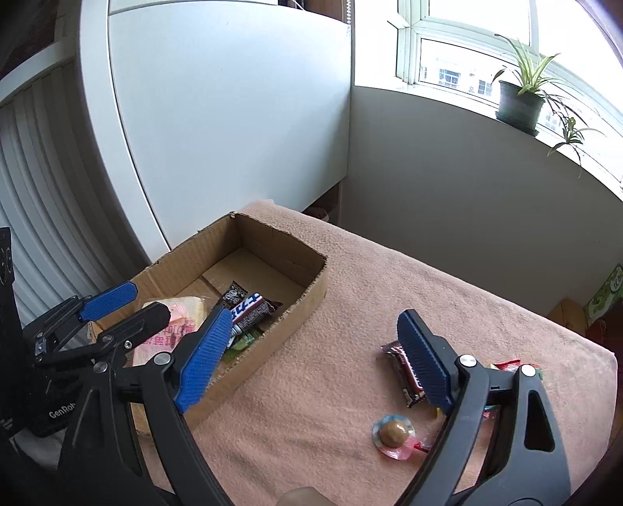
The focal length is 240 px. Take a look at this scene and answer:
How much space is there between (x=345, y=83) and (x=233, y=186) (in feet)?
1.480

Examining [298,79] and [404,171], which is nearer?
[298,79]

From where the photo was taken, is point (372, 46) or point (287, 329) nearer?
point (287, 329)

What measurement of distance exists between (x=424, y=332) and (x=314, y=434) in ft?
0.525

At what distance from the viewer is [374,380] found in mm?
207

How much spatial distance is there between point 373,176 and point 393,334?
0.597 metres

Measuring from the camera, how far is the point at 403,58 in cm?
92.0

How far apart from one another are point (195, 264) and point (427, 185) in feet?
2.105

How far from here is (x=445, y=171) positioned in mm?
586

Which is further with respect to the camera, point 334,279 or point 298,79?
point 298,79

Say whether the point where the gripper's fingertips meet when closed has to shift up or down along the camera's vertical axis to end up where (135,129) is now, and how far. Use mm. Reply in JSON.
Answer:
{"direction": "up", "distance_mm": 181}

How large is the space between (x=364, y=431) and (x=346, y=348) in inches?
3.60

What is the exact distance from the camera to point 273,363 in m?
0.221

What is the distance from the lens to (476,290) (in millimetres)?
277

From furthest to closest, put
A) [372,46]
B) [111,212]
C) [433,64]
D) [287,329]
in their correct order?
[433,64]
[372,46]
[111,212]
[287,329]

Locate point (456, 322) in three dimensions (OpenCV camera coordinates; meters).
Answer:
(0.175, 0.094, 0.245)

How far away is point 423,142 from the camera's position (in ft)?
1.887

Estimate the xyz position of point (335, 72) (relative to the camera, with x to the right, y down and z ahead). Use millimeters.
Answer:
(58, -447, 503)

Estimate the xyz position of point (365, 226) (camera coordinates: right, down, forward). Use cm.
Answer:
(19.5, -7.0, 86.8)

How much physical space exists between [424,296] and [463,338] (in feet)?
0.251

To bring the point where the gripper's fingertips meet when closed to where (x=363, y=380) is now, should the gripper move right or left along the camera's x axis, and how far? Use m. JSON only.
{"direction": "right", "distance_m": 0.049}

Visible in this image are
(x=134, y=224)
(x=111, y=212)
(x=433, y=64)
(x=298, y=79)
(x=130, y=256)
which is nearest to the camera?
(x=134, y=224)

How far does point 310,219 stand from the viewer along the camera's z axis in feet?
1.299

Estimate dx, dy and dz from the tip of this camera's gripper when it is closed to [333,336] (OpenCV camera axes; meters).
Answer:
(0.021, 0.061, 0.116)

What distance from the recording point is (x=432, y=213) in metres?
0.680

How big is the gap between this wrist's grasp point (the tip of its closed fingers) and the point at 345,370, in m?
0.127

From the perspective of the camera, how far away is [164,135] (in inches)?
9.91
